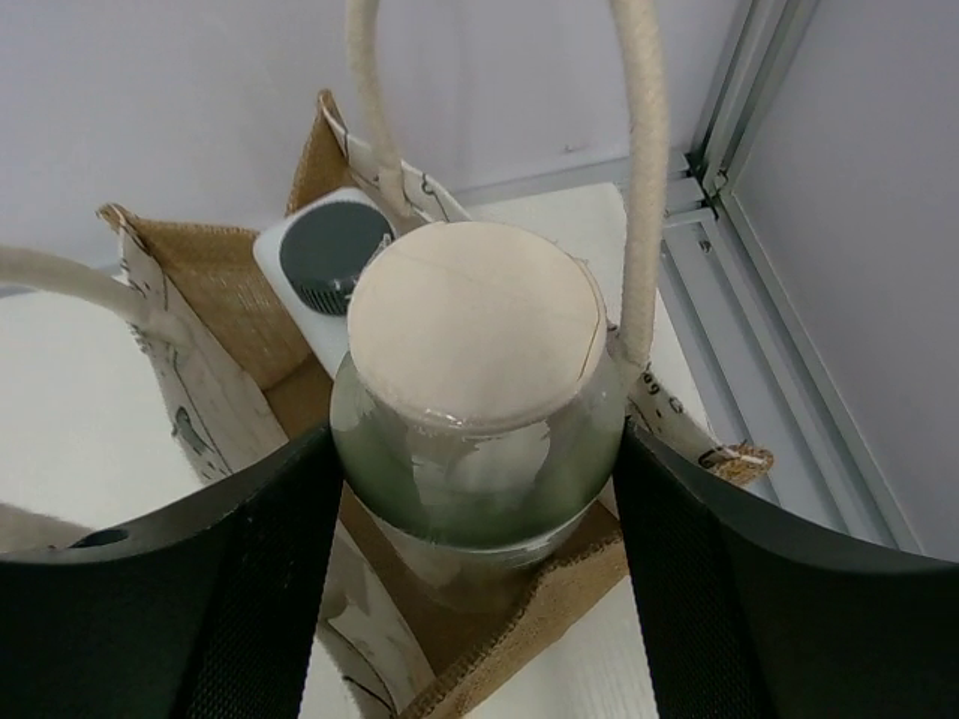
<question>How far does the TCP still need to travel forward to reach the level of the canvas bag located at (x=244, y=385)? Use mm.</question>
<answer>89 mm</answer>
<question>how far sideways is the canvas bag from the tool tip
Use mm.</question>
<answer>116 mm to the left</answer>
